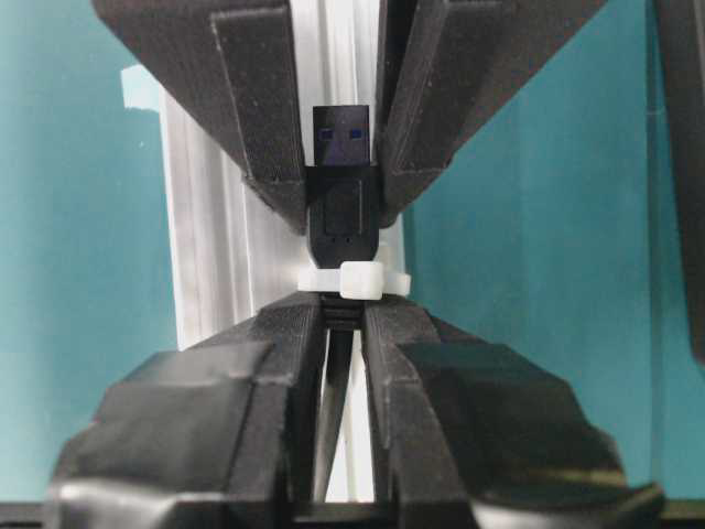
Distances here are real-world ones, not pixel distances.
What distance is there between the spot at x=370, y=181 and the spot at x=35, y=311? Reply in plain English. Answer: Roughly 0.112 m in a straight line.
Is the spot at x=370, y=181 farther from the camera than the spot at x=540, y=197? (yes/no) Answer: no
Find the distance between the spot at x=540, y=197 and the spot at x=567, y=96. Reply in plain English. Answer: About 0.031 m apart.
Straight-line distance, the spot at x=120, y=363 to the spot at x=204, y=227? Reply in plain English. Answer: Straight line: 0.050 m.
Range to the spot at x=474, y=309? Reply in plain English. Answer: 0.218 m or so.
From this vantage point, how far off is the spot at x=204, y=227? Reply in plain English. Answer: I'd estimate 0.187 m.
